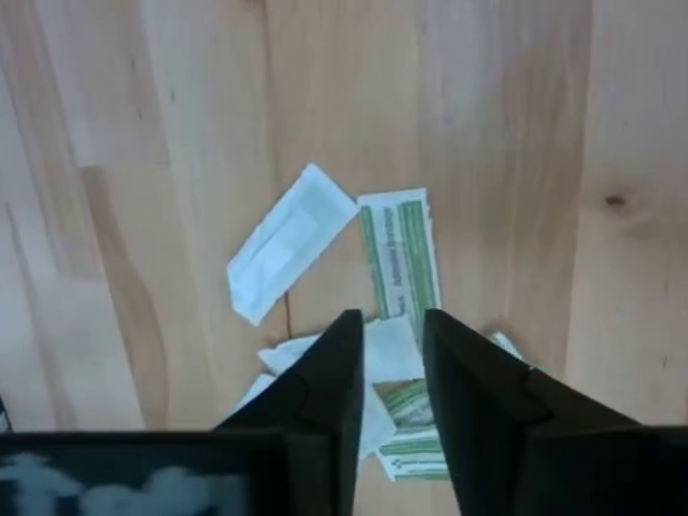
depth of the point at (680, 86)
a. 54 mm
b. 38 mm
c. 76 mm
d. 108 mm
d.
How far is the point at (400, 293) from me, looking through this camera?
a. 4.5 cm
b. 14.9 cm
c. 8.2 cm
b.
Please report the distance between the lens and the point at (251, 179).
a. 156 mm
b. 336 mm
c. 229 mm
a.
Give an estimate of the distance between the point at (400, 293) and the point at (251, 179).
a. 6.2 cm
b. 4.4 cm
a.
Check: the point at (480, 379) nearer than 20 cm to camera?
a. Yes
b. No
a.
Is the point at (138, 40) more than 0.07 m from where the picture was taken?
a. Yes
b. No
a.
